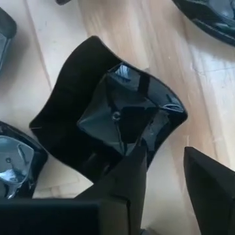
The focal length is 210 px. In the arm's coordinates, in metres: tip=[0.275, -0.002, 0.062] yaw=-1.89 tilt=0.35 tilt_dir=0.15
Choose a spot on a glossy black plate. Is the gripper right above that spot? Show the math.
Glossy black plate: pixel (113, 113)
Going straight down, the gripper lands at: (171, 137)
Error right in the image ~ -0.039 m
Error up in the image ~ 0.021 m
Image right, in the arm's axes = (cos(yaw), sin(yaw)) = (cos(-1.89), sin(-1.89)) = (-0.314, -0.949)
Image up, in the arm's axes = (-sin(yaw), cos(yaw)) = (0.949, -0.314)
Move = error right * image right + error up * image up = -0.039 * (-0.314, -0.949) + 0.021 * (0.949, -0.314) = (0.032, 0.030) m
New position = tip + move = (0.275, -0.002) + (0.032, 0.030) = (0.307, 0.028) m
Distance to move = sqrt(0.032**2 + 0.030**2) = 0.044 m
Lined up (within 0.02 m)? 0.044 >= 0.02, so no
